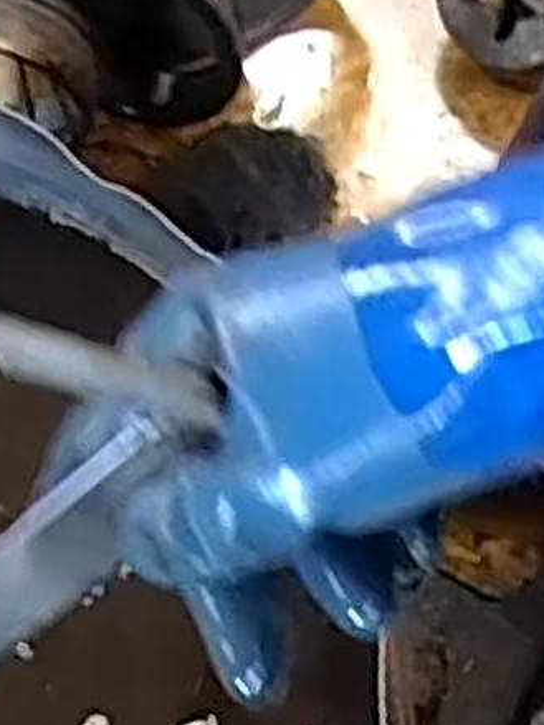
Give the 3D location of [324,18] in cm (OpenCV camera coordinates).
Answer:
(4.4, -28.4, 112.1)

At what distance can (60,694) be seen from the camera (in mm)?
487

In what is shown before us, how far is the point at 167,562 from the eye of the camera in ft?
1.051

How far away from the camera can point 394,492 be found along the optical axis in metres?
0.285

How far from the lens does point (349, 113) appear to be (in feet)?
3.449

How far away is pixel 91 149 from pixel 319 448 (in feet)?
2.623

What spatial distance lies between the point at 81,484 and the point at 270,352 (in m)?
0.059

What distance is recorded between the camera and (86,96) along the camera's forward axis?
3.102ft

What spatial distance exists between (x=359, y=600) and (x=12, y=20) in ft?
2.176

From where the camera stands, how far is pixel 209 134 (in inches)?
39.38

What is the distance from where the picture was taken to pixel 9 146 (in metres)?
0.546

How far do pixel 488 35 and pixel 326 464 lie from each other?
0.796 m

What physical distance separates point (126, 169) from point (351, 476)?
2.558 ft

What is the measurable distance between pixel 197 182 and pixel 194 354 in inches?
27.13

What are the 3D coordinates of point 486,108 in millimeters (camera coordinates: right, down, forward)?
(165, -193, 1025)

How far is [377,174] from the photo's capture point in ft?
3.360

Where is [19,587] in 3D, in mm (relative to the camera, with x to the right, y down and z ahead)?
(-68, 60, 345)

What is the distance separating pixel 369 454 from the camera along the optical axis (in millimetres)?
281
